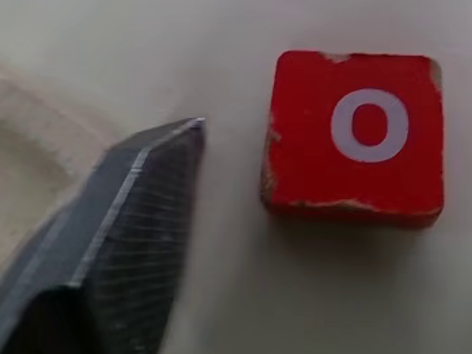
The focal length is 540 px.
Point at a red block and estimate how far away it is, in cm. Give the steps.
Location: (353, 145)
Endpoints: (267, 135), (442, 142)
Apparent size = √((442 - 267)² + (142 - 135)²) = 175 px
Physical size ≈ 2.9 cm
Depth = focal length · physical size / apparent size = 540 · 2.9 / 175 = 8.9 cm
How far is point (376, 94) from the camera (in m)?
0.091
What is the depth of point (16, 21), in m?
0.118
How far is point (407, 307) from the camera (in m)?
0.089
